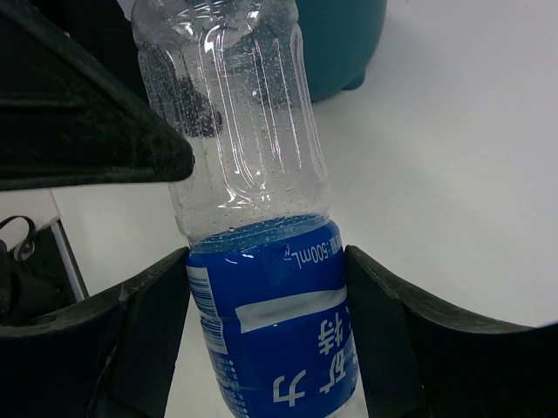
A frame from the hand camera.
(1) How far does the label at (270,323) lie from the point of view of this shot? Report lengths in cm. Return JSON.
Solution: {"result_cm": 11}
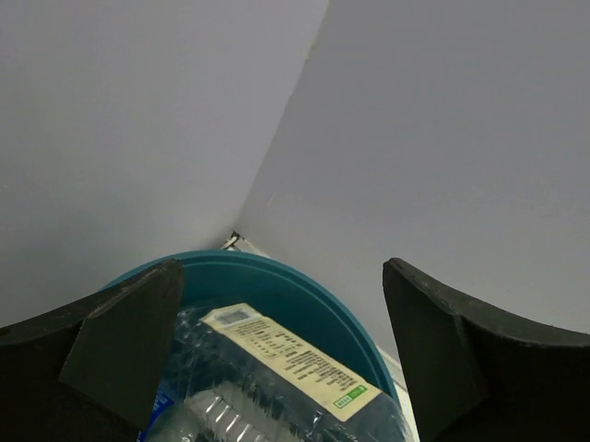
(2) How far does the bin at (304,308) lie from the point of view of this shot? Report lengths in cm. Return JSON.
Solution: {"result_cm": 33}
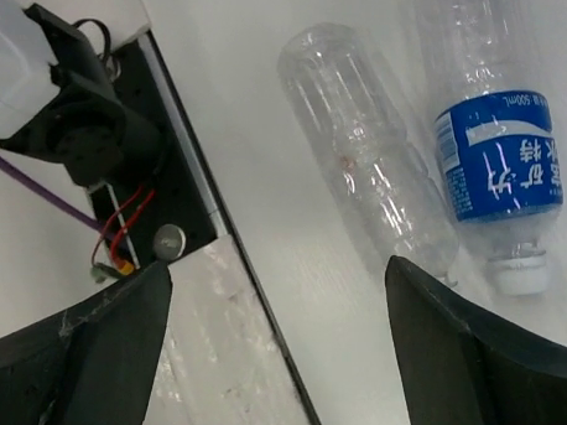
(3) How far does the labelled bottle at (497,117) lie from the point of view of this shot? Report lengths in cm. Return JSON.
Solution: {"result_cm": 27}
